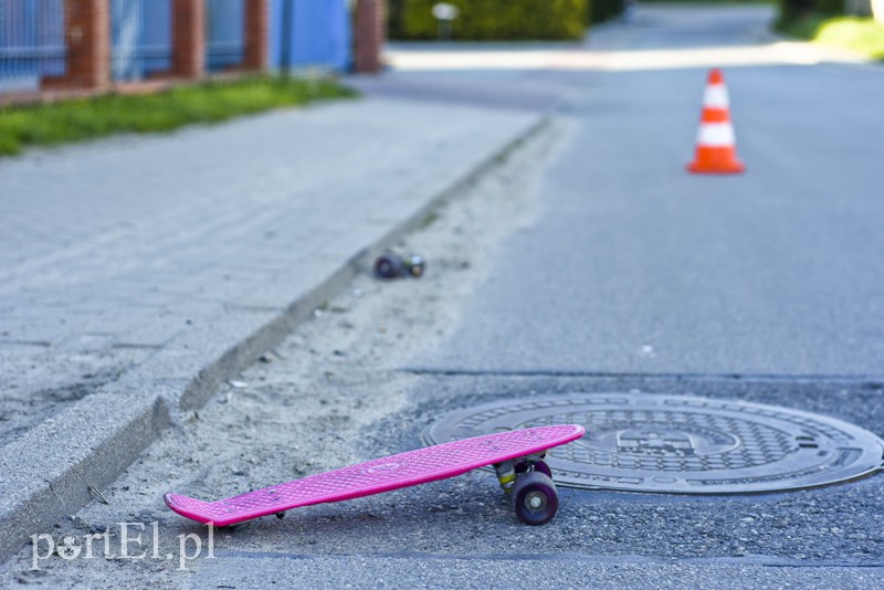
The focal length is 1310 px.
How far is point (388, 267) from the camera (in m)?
6.75
